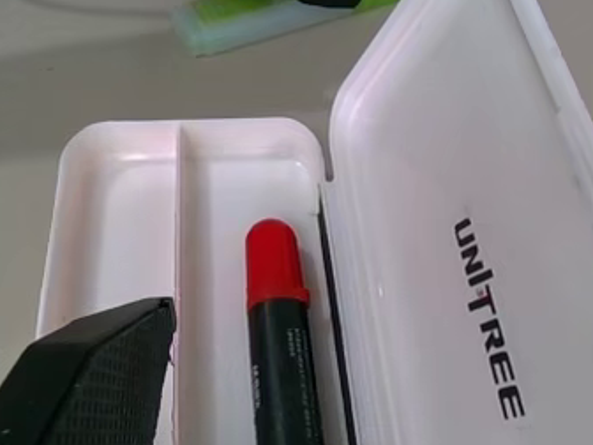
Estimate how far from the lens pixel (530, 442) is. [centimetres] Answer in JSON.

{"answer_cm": 13.9}

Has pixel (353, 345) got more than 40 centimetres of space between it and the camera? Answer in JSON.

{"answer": false}

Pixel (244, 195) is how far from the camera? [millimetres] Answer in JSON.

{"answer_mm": 248}

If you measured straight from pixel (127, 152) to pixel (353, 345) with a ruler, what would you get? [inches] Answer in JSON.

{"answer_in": 4.1}

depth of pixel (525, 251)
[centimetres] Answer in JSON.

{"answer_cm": 15.0}

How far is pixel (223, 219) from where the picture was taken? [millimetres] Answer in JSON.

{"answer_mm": 242}

